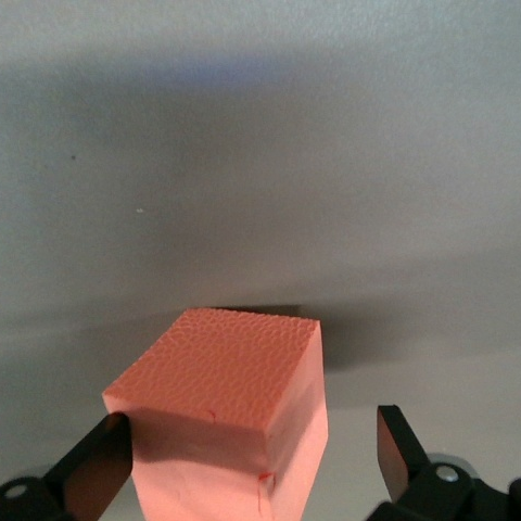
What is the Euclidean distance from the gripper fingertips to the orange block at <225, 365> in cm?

3

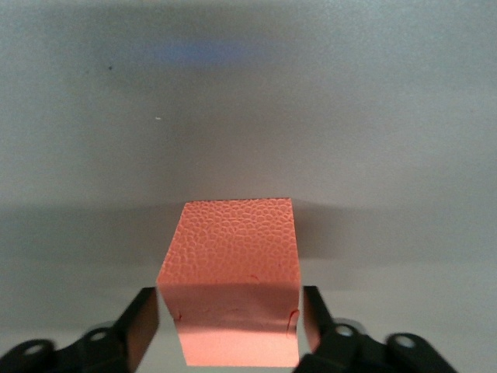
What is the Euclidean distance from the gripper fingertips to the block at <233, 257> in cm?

4

